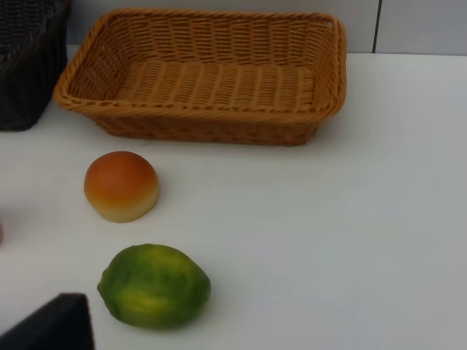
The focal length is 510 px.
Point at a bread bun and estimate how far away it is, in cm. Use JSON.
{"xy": [121, 186], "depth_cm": 46.1}
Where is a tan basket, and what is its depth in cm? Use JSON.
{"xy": [203, 126], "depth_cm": 52.4}
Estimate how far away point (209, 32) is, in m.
0.630
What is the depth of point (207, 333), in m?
0.404
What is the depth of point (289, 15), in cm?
61.5
